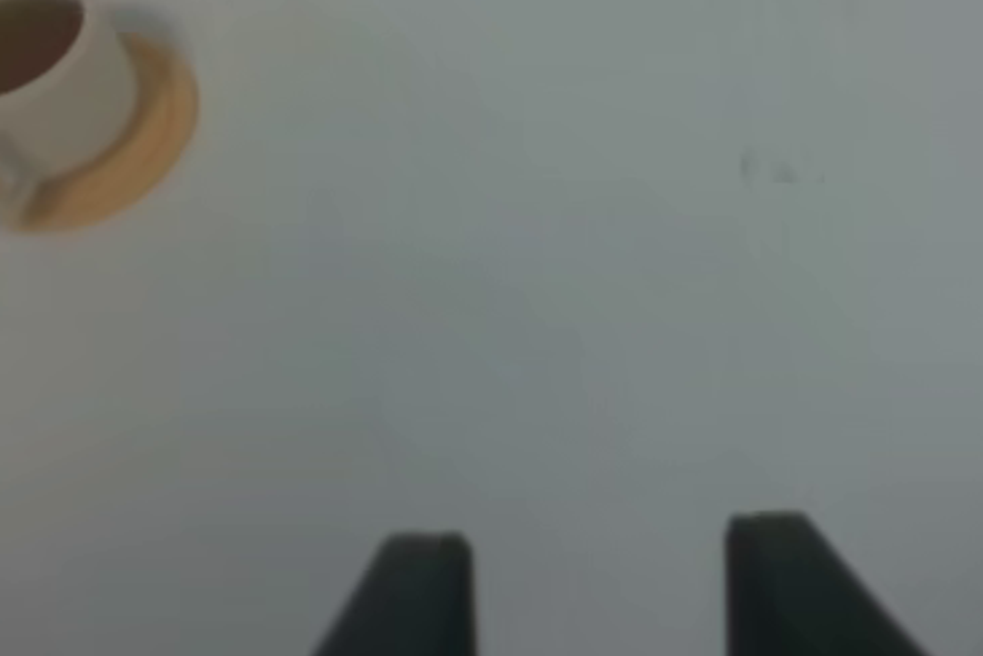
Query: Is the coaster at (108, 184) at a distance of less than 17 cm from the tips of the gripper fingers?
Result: No
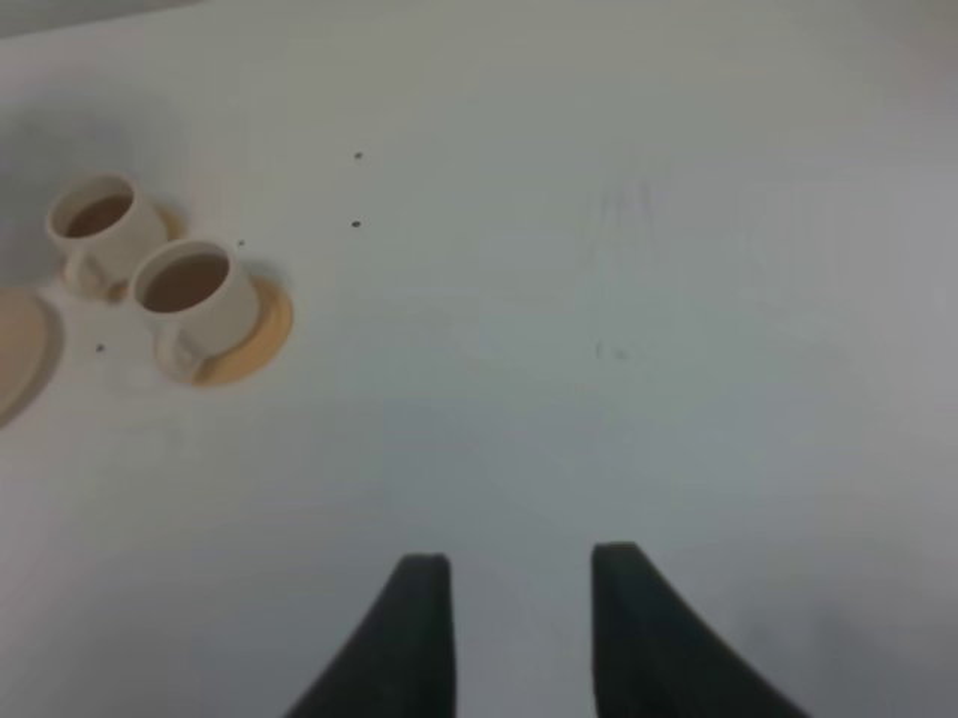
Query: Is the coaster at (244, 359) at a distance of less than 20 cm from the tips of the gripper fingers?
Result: No
